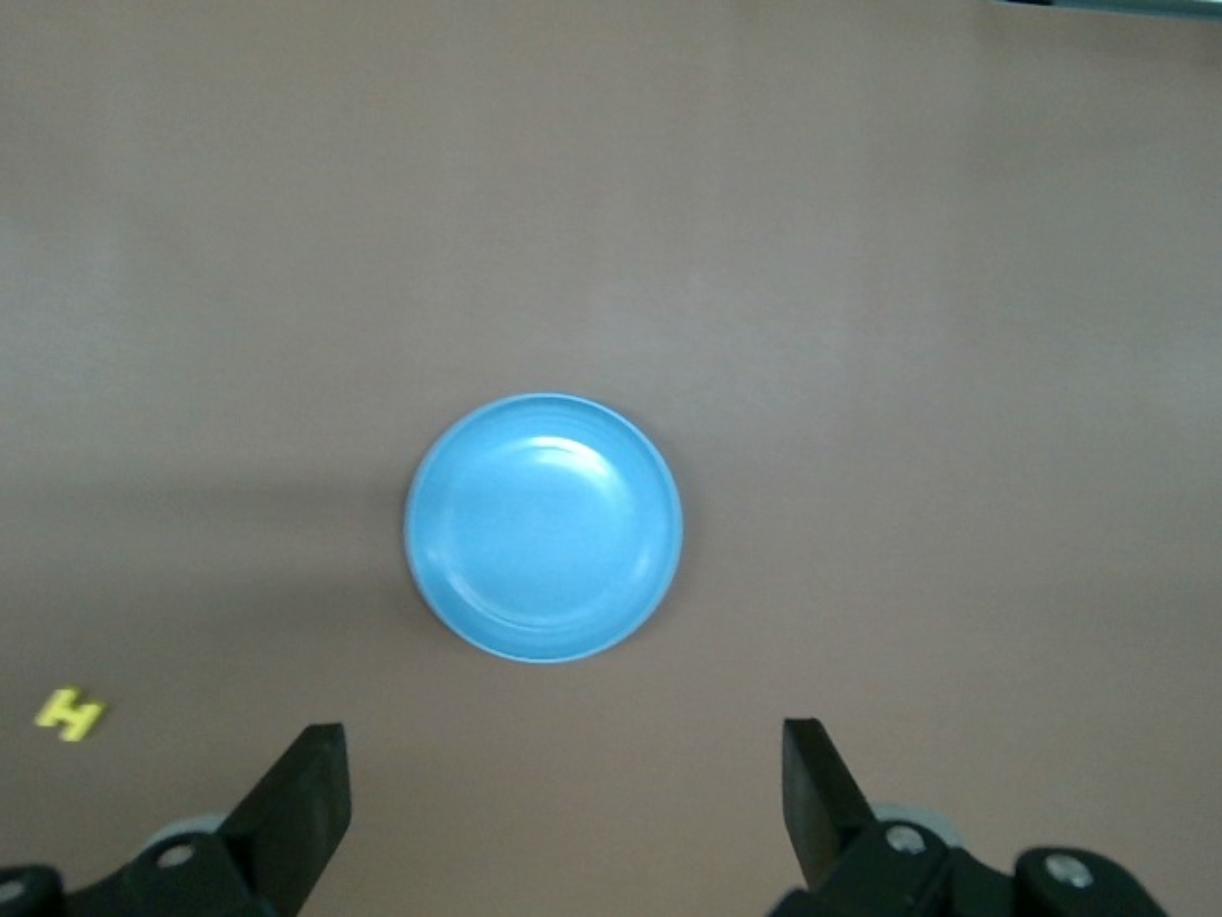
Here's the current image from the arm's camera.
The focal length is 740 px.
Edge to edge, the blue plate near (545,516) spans 20.0 centimetres.
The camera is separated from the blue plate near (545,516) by 55.6 centimetres.
